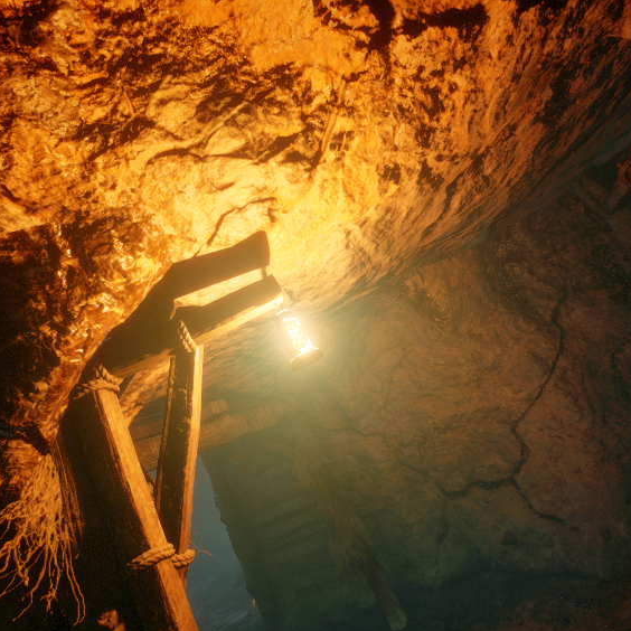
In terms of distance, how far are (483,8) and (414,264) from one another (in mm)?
3410

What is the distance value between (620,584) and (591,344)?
292cm

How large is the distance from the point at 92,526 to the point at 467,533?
19.4ft

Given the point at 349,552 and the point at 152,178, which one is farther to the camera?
the point at 349,552

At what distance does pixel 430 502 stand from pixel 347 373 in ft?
8.86

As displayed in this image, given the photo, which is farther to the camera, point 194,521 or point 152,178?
point 194,521

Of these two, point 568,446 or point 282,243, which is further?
point 568,446

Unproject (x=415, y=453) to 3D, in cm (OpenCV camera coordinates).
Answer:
(173, 239, 606)

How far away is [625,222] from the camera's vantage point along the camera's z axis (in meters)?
4.48

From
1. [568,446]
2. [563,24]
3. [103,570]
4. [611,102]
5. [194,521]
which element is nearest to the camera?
[103,570]

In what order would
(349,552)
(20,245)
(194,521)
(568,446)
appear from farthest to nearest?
(194,521) → (349,552) → (568,446) → (20,245)

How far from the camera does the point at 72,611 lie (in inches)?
69.0

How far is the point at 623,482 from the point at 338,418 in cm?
410

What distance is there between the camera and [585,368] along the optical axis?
4.87m

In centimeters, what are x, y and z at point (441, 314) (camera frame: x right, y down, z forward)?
(190, 0, 539)

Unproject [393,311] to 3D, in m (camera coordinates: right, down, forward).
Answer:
(1.28, -0.05, 5.89)

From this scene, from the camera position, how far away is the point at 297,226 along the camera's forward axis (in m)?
2.58

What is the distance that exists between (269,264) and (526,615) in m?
5.47

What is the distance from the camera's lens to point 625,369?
4759 millimetres

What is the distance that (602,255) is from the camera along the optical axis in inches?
195

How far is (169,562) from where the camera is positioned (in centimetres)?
196

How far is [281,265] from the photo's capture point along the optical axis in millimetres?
2982

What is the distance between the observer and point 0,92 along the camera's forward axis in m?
1.16
